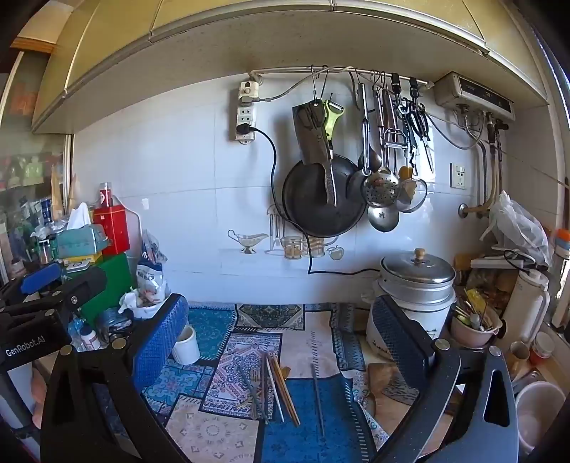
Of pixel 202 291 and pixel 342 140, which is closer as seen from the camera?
pixel 342 140

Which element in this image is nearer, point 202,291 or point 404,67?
point 404,67

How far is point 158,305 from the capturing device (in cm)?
63.8

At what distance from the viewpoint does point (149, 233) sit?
737 millimetres

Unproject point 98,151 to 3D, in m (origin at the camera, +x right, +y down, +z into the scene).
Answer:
(-0.816, -0.379, 0.691)

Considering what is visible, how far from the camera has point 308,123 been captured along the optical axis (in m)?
0.53

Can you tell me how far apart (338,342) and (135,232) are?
2.799ft

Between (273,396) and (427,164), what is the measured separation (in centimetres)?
74.4

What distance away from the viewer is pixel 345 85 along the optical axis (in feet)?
1.80

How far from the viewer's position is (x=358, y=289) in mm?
704

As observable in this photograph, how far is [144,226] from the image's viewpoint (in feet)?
2.43

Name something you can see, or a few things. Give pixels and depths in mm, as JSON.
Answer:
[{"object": "lone chopstick", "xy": [317, 399], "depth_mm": 409}, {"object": "cup", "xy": [186, 344], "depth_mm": 502}]

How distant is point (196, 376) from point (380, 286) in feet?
1.82

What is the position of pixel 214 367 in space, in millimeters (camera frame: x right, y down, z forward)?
(-179, 371, 519)

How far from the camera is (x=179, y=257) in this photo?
2.472 feet

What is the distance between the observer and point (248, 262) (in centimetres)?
72.6

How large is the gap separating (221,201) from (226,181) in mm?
66
